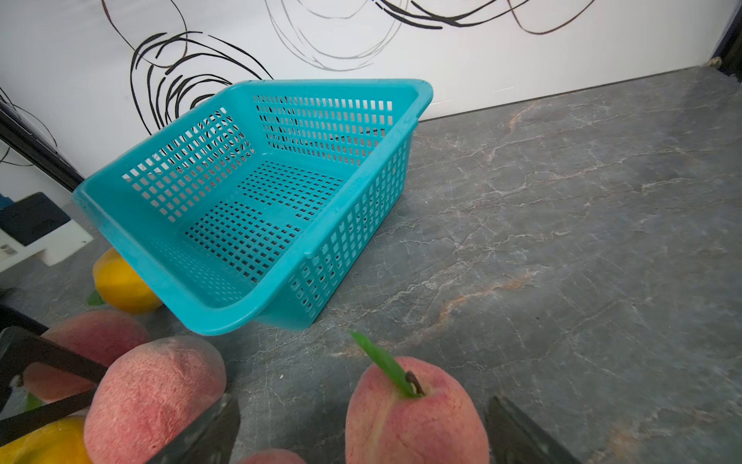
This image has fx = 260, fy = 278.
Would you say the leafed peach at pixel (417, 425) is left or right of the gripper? right
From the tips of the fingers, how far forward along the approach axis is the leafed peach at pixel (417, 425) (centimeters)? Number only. 0.6
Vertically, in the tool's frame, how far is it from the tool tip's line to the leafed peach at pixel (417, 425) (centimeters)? down by 3.7
